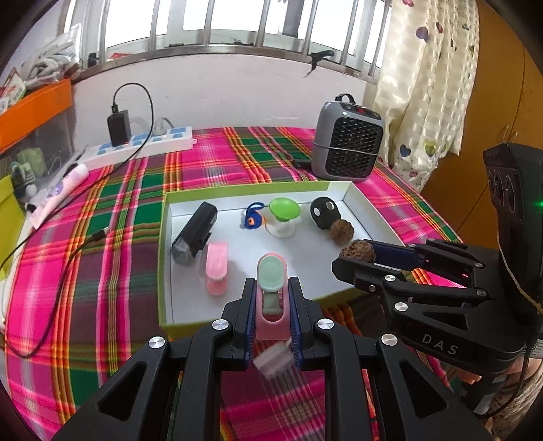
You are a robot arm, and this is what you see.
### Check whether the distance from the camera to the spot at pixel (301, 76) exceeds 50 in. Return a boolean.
False

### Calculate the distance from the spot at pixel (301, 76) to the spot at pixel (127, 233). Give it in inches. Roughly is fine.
23 in.

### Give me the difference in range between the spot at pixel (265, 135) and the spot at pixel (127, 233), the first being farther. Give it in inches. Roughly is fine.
10 in.

